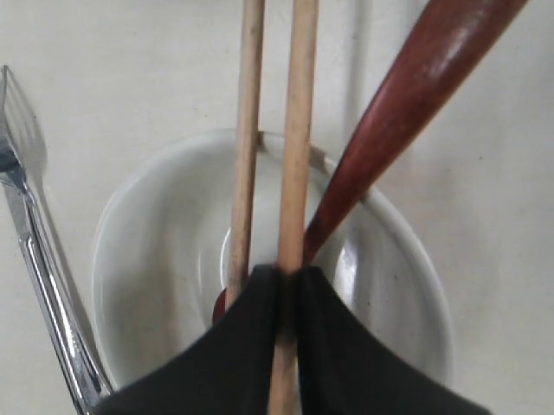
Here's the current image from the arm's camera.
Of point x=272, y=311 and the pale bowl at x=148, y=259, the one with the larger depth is the pale bowl at x=148, y=259.
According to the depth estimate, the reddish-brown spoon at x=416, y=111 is 9.2cm from the camera.
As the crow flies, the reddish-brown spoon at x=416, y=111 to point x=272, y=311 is 5.3cm.
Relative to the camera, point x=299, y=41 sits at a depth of 10.0cm.
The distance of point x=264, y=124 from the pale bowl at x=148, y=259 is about 7.4cm.
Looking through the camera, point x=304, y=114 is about 10.5cm away.
